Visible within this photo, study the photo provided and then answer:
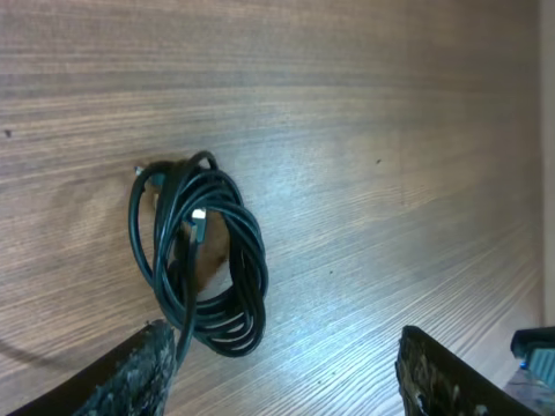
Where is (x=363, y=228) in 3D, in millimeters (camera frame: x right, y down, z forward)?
(94, 22, 405)

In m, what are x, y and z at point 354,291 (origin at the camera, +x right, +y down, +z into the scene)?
(0.083, 0.090, 0.402)

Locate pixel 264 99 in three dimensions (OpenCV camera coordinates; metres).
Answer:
(-0.011, -0.092, 0.318)

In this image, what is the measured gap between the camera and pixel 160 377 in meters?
0.088

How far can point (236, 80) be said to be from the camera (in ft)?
0.991

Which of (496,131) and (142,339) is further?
(496,131)

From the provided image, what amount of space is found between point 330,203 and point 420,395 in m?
0.295

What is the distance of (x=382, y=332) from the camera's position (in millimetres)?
437

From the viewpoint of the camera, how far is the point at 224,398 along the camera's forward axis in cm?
31.1

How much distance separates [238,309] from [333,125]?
199 millimetres

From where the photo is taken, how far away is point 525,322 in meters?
0.718

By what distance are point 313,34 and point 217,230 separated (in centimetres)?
20.4

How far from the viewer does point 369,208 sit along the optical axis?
41.0 cm

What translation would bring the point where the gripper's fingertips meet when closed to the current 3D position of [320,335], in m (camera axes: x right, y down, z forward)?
(0.041, 0.094, 0.280)

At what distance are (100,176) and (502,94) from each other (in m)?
0.623

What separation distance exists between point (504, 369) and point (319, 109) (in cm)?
63.1

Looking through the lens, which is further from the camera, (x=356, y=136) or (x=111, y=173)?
(x=356, y=136)

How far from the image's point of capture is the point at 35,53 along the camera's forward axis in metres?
0.221

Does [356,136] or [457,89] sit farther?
[457,89]

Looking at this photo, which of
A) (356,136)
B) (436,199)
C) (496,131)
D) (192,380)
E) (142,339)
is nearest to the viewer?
(142,339)

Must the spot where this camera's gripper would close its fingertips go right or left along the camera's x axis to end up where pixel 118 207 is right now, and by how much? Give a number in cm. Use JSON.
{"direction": "left", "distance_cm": 10.8}

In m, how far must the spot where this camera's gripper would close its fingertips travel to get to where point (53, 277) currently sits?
0.196

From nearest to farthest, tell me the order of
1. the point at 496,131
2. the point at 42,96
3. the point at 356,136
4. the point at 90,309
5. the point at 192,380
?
the point at 42,96, the point at 90,309, the point at 192,380, the point at 356,136, the point at 496,131

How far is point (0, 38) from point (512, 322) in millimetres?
814

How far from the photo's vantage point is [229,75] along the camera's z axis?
29.8cm

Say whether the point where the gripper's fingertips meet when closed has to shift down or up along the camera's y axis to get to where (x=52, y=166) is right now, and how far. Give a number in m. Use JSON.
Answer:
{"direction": "up", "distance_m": 0.059}

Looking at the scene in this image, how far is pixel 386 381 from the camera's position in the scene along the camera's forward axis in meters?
0.447
